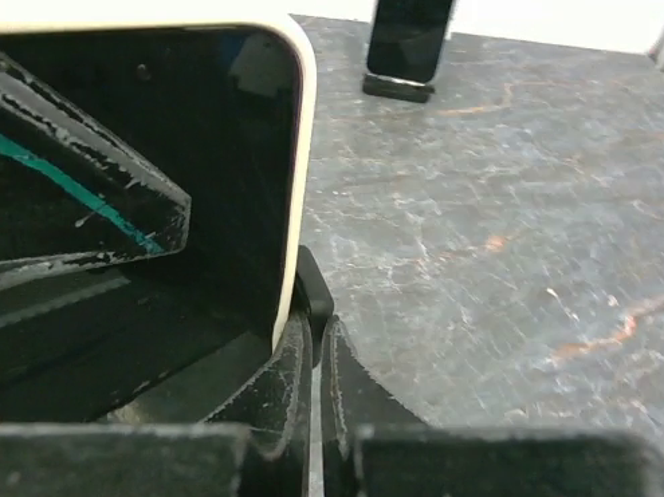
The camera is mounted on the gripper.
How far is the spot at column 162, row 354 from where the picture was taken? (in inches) 5.2in
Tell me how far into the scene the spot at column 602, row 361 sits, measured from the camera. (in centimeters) 36.4cm
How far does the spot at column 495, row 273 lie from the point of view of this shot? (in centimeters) 40.2cm
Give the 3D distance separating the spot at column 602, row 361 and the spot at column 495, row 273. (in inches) 3.7in
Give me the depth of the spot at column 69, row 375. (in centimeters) 12.2cm
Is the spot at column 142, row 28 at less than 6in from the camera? Yep
